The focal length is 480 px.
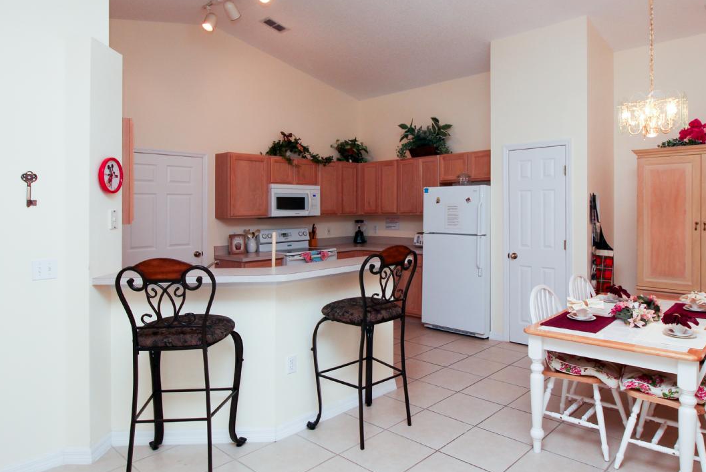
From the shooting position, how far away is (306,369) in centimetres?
323

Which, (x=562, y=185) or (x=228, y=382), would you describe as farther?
(x=562, y=185)

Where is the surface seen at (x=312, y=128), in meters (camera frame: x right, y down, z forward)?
(-0.54, -1.51, 6.65)

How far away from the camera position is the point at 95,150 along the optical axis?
2.86 metres

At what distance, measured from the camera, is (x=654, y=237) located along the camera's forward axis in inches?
158

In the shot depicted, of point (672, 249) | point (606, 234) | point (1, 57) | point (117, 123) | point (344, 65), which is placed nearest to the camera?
point (1, 57)

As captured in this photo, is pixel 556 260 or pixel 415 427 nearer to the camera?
pixel 415 427

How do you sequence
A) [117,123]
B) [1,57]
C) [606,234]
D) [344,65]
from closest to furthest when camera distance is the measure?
1. [1,57]
2. [117,123]
3. [606,234]
4. [344,65]

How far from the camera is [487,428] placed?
3.10 metres

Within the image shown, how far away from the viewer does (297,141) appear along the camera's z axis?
6196 millimetres

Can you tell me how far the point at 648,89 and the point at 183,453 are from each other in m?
5.09

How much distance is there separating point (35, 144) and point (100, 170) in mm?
330

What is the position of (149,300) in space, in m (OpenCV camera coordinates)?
(-0.98, 0.31, 2.46)

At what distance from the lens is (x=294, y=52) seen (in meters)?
5.92

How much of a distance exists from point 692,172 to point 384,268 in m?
2.84

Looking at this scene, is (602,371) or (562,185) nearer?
(602,371)

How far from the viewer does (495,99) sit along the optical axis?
16.0 feet

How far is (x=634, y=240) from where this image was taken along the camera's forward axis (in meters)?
4.68

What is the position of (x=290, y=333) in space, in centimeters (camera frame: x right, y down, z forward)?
(-38, 61, 311)

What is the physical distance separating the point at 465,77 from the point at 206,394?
4805 millimetres

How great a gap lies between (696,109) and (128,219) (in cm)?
498

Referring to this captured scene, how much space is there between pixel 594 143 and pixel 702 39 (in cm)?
138

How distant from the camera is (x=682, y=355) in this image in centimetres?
219
